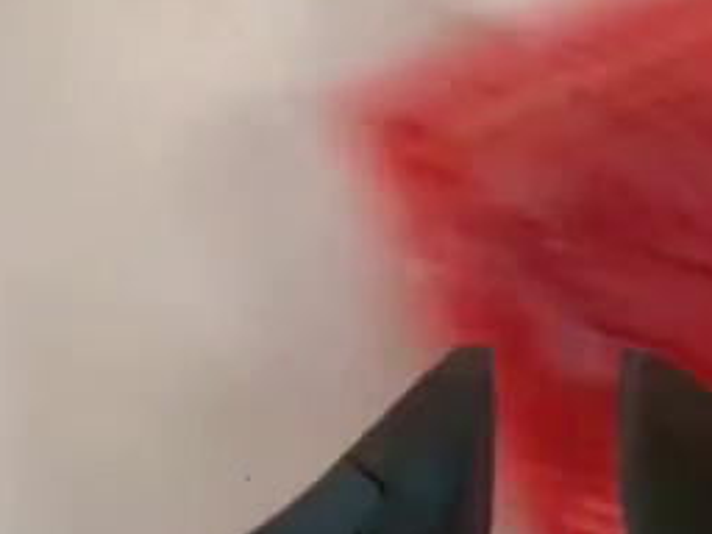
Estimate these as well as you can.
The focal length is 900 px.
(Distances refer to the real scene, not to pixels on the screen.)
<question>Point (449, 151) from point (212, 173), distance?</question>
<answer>0.058 metres</answer>
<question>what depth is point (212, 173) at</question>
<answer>0.225 metres</answer>
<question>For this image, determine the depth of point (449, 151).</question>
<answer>0.223 metres</answer>
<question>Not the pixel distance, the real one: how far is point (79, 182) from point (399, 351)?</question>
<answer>0.086 metres</answer>
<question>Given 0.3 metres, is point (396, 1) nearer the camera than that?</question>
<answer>yes</answer>
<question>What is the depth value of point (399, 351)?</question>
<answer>0.221 metres</answer>
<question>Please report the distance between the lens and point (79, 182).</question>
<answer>0.224 metres</answer>
